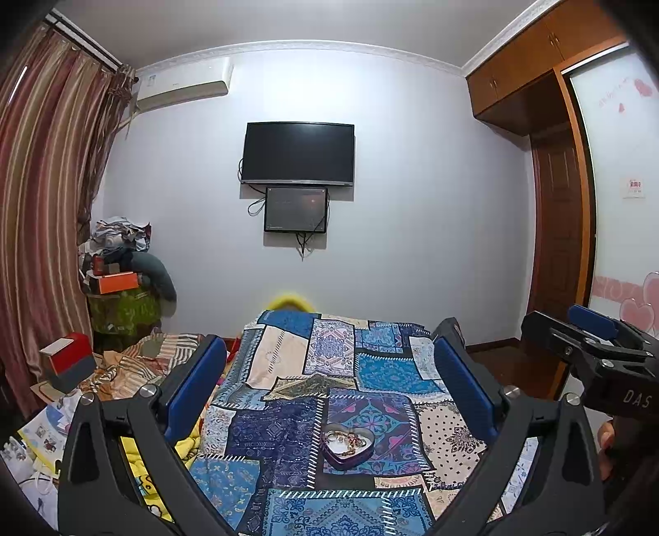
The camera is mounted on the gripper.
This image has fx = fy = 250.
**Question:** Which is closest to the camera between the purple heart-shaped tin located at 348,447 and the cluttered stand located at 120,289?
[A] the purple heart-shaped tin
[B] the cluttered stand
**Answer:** [A] the purple heart-shaped tin

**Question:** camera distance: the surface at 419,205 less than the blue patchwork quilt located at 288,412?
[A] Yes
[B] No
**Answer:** [B] No

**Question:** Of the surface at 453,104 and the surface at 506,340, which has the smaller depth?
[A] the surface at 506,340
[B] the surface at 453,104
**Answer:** [B] the surface at 453,104

